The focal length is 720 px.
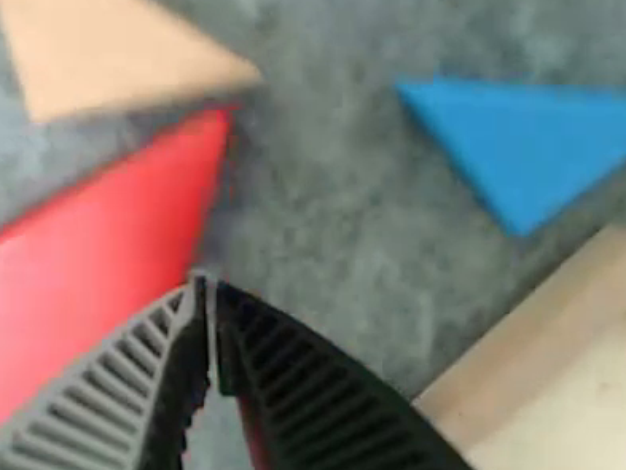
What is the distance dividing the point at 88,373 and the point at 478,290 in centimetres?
6.9

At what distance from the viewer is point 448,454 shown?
9.0 cm

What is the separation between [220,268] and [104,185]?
2.5 centimetres

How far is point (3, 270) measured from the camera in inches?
4.82

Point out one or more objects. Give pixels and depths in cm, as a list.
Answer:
- blue triangle (534, 142): 11.7 cm
- red triangle (8, 325): 12.6 cm
- tan triangle (80, 31): 10.8 cm

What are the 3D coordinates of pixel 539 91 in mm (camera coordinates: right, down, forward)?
(36, -23, 117)

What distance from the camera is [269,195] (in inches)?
4.80

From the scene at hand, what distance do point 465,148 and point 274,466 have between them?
5.7 cm

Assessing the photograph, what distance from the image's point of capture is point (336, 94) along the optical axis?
11.7cm

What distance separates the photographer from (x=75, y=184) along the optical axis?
122 millimetres

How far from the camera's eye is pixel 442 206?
0.125m

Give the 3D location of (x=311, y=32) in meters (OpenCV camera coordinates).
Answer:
(0.000, -0.032, 0.113)

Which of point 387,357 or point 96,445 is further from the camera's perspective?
point 387,357

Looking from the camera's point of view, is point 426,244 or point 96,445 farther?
point 426,244

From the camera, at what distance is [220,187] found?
0.401ft

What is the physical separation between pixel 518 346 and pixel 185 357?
2.35 inches

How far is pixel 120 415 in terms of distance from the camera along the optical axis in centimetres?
9.3

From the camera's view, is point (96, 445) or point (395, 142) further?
point (395, 142)
